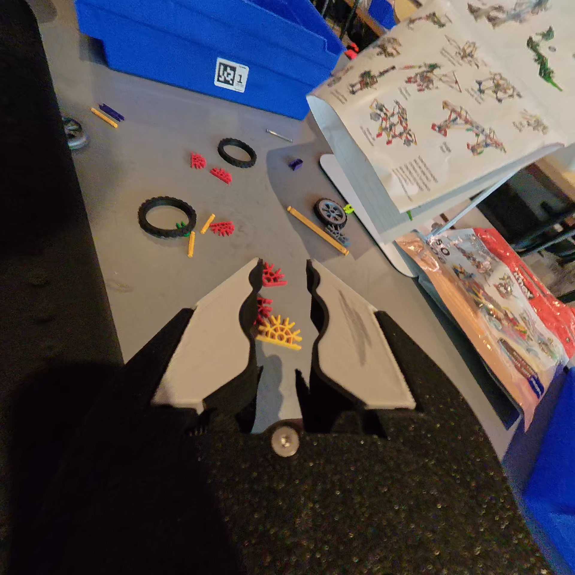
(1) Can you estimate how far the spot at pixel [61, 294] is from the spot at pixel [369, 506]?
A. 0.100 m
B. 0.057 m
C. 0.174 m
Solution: C
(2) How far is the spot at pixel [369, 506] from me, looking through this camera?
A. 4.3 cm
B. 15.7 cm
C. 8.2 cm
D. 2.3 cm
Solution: A
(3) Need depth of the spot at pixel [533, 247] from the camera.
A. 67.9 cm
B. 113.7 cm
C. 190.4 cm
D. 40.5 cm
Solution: B
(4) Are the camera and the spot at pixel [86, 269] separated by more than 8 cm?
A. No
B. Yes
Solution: B
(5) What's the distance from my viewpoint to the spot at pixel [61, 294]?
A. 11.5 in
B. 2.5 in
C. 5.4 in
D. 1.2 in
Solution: C
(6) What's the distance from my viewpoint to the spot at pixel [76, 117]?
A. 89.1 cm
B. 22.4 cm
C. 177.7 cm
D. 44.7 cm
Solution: B
